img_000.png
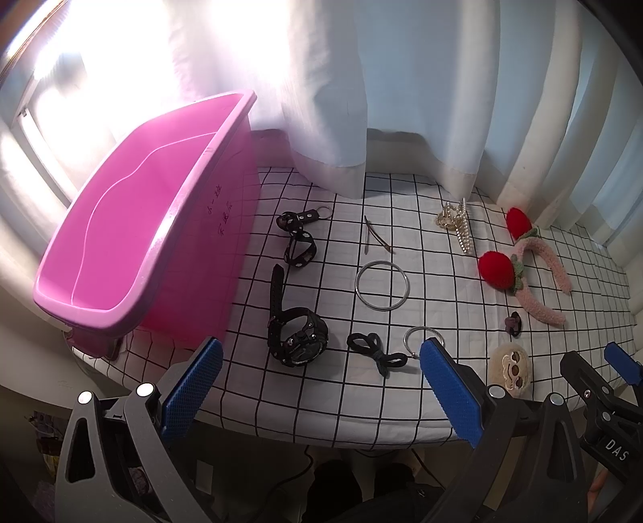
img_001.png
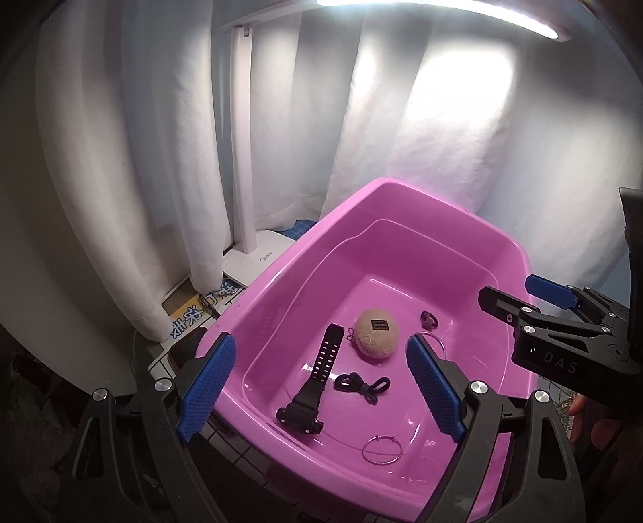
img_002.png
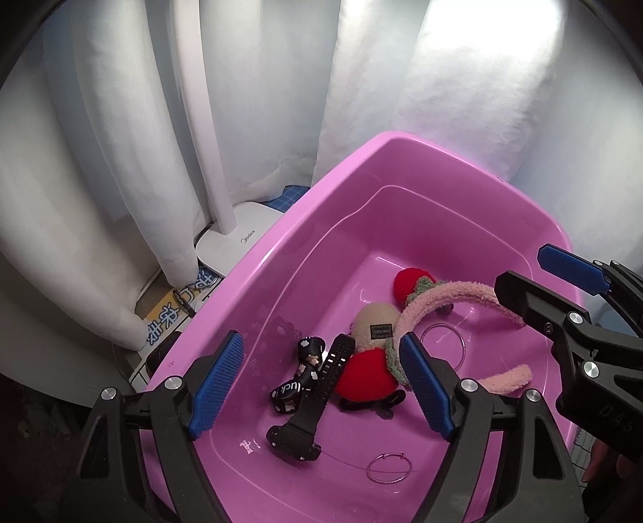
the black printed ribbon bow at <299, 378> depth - 21.9 cm
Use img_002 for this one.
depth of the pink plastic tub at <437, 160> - 22.0 cm
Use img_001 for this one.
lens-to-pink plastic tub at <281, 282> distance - 19.8 cm
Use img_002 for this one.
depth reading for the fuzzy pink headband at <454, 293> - 25.2 cm
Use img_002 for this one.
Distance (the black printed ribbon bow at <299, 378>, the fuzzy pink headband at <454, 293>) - 19.1 cm
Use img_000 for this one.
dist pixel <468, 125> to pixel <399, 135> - 13.2 cm
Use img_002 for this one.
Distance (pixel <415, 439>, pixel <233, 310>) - 25.6 cm
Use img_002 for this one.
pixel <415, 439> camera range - 22.2 cm
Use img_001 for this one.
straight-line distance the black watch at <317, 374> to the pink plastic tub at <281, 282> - 14.2 cm
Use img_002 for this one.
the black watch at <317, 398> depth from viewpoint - 21.2 cm
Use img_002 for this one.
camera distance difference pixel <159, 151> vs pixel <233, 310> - 5.5 cm
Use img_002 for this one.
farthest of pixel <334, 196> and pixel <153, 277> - Pixel <153, 277>
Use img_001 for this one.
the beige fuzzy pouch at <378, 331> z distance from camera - 31.8 cm
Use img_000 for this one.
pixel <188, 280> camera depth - 19.3 cm
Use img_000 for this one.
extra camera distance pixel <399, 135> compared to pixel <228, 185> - 10.7 cm
